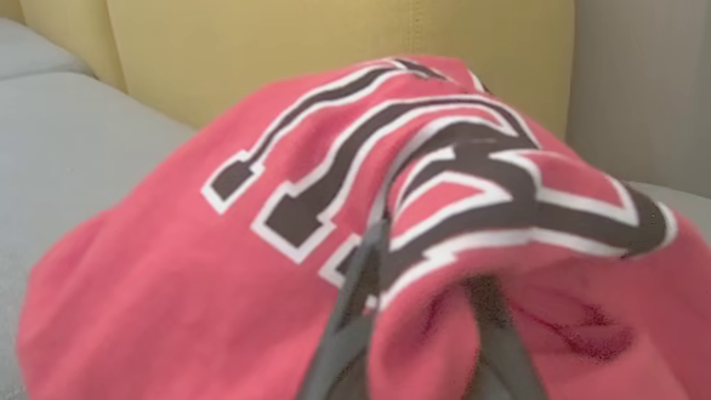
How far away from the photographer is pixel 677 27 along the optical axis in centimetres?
64.0

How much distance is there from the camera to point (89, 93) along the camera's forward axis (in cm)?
119.4

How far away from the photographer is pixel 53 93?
1191mm

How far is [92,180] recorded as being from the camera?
0.79 m

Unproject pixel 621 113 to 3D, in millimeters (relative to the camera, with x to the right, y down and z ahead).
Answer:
(343, -111, 735)

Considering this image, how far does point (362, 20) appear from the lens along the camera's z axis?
2.118 ft

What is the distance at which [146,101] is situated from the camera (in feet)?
4.38

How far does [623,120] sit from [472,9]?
0.27 m

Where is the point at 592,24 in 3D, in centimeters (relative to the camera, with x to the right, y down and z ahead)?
(30.6, -22.7, 73.0)

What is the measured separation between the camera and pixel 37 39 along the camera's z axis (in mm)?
1823

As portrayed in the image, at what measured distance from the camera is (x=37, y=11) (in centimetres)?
208.0

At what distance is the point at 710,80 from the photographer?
66.0 cm

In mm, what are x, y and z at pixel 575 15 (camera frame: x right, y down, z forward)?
(289, -243, 743)
